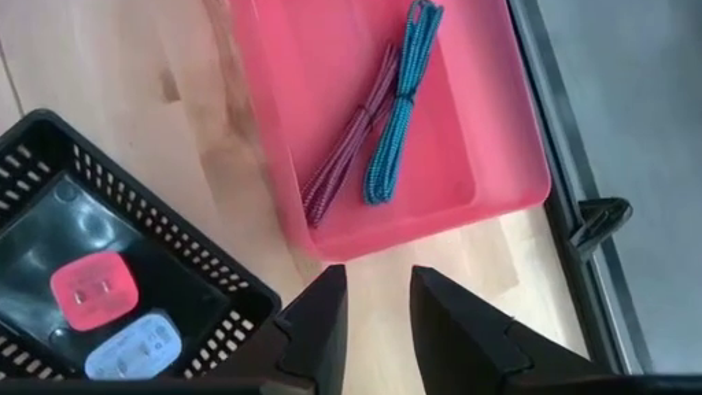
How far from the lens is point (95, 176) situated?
23.5cm

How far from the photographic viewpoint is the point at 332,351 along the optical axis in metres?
0.068

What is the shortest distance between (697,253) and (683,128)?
0.527 meters

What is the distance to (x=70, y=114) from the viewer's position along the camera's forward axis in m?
0.260

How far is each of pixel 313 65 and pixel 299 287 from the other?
0.523 feet

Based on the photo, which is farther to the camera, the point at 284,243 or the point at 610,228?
the point at 610,228

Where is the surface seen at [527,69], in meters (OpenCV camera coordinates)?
(0.153, -0.111, 0.393)

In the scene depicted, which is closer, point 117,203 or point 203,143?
point 117,203

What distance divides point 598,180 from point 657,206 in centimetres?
32.8

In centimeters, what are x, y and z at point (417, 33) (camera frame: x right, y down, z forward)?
(4.9, -12.1, 33.6)

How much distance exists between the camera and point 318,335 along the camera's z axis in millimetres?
69

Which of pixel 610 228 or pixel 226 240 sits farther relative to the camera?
pixel 610 228

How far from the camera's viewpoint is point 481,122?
0.364 m

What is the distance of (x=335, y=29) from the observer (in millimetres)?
340

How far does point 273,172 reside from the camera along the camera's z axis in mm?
291

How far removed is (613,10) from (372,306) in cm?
202.4

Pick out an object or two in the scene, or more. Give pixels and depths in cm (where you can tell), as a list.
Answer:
- teal cable (398, 124)
- pink tray (318, 51): 33.2 cm
- pale blue charger (137, 349): 21.5 cm

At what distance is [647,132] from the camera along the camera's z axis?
1.814m
